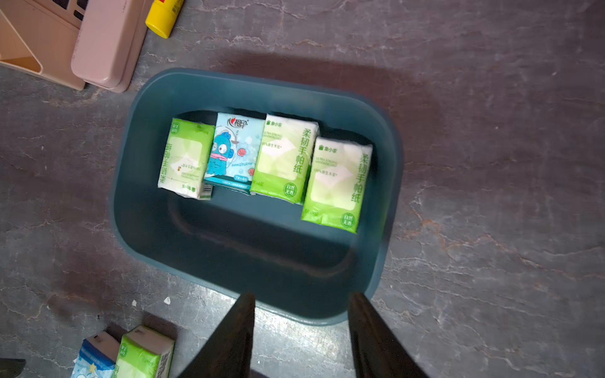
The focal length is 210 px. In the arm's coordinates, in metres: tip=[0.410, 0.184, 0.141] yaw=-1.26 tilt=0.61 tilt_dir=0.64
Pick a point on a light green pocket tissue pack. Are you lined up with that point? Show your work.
Light green pocket tissue pack: pixel (341, 158)
Spot straight below the gripper: (326, 252)
Error right in the picture ≈ 0.016 m
Error up in the picture ≈ 0.083 m
Picture right, in the arm's axes = (cos(yaw), sin(yaw)) = (cos(-1.26), sin(-1.26)) = (0.306, -0.952)
Picture up, in the arm's axes = (-sin(yaw), cos(yaw)) = (0.952, 0.306)
Move = error right × picture right + error up × picture up = 0.016 × (0.306, -0.952) + 0.083 × (0.952, 0.306) = (0.084, 0.010) m
Target = tip + move = (0.410, 0.184) + (0.084, 0.010) = (0.494, 0.194) m
Distance to move = √(0.084² + 0.010²) = 0.085 m
Lined up (within 0.02 m)? 0.085 ≥ 0.02, so no
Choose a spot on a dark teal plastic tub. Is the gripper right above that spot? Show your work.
Dark teal plastic tub: pixel (238, 243)
Spot straight below the gripper: (326, 252)
Error right in the picture ≈ -0.097 m
Error up in the picture ≈ 0.005 m
Picture right, in the arm's axes = (cos(yaw), sin(yaw)) = (cos(-1.26), sin(-1.26)) = (0.306, -0.952)
Picture up, in the arm's axes = (-sin(yaw), cos(yaw)) = (0.952, 0.306)
Move = error right × picture right + error up × picture up = -0.097 × (0.306, -0.952) + 0.005 × (0.952, 0.306) = (-0.025, 0.094) m
Target = tip + move = (0.410, 0.184) + (-0.025, 0.094) = (0.385, 0.278) m
Distance to move = √((-0.025)² + 0.094²) = 0.097 m
Lined up (within 0.02 m)? 0.097 ≥ 0.02, so no
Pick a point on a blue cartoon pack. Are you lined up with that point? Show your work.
Blue cartoon pack: pixel (238, 131)
Spot straight below the gripper: (326, 252)
Error right in the picture ≈ -0.085 m
Error up in the picture ≈ 0.112 m
Picture right, in the arm's axes = (cos(yaw), sin(yaw)) = (cos(-1.26), sin(-1.26)) = (0.306, -0.952)
Picture up, in the arm's axes = (-sin(yaw), cos(yaw)) = (0.952, 0.306)
Move = error right × picture right + error up × picture up = -0.085 × (0.306, -0.952) + 0.112 × (0.952, 0.306) = (0.081, 0.115) m
Target = tip + move = (0.410, 0.184) + (0.081, 0.115) = (0.491, 0.299) m
Distance to move = √(0.081² + 0.115²) = 0.141 m
Lined up (within 0.02 m)? 0.141 ≥ 0.02, so no
